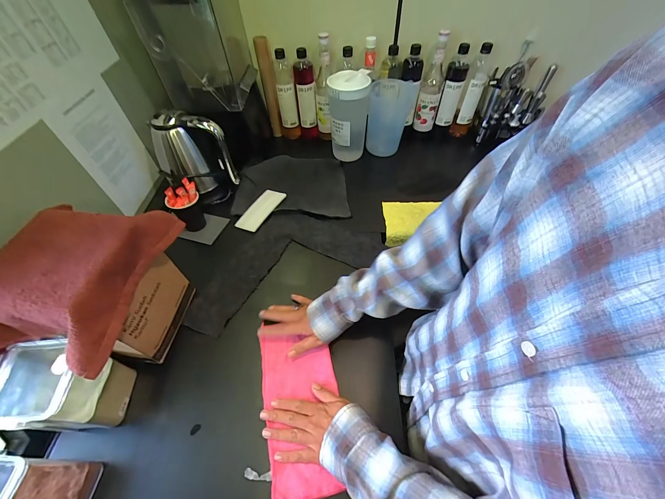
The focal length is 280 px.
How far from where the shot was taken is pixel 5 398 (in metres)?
0.410

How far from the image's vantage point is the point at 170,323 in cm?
57.1

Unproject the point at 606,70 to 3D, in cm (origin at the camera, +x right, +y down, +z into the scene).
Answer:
(21.2, -13.8, 21.6)

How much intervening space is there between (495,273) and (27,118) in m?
0.784

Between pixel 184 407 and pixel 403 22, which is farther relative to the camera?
pixel 403 22

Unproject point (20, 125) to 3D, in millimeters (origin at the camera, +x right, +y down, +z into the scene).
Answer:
(-550, -218, 493)

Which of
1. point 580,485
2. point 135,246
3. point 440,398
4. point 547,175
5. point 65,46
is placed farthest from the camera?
point 65,46

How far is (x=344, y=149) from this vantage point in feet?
3.025

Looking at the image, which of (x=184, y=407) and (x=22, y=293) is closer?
(x=22, y=293)

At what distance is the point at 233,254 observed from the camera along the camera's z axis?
0.703 metres

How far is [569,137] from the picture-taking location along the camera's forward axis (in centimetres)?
22.7

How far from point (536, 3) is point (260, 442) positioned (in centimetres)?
127.3

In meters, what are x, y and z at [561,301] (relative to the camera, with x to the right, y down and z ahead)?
(0.159, 0.036, 0.194)

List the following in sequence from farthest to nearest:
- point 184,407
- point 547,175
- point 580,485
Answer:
point 184,407, point 547,175, point 580,485

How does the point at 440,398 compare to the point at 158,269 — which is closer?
the point at 440,398

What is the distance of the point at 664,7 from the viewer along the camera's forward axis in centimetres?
75.2

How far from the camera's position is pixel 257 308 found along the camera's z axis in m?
0.623

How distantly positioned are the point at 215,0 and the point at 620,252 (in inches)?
37.49

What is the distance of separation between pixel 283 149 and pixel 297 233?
462 millimetres

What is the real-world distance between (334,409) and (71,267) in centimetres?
45.1

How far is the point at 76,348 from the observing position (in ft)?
1.194

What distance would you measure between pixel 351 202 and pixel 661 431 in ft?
2.340

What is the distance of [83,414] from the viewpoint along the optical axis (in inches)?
17.61
